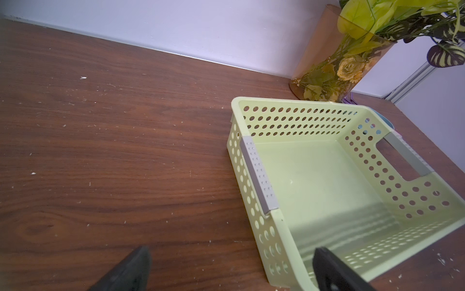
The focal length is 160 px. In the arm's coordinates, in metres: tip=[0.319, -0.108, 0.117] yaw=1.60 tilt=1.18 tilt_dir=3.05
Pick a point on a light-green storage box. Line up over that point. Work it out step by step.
Light-green storage box: pixel (325, 193)
Where the gripper would land: (206, 273)
Gap right in the image ≈ 0.191 m
Gap up in the image ≈ 0.110 m
Image right, in the arm's axes = (cos(yaw), sin(yaw)) = (cos(1.60), sin(1.60)) = (-0.029, 1.000)
Image up, in the arm's axes = (-sin(yaw), cos(yaw)) = (-1.000, -0.029)
Move = gap right × image right + gap up × image up = 0.191 × (-0.029, 1.000) + 0.110 × (-1.000, -0.029) = (-0.116, 0.188) m
Goal = tip + move = (0.319, -0.108) + (-0.116, 0.188) = (0.203, 0.080) m
Length of the move = √((-0.116)² + 0.188²) = 0.221 m
Lined up already (within 0.02 m)? 0.221 ≥ 0.02, so no
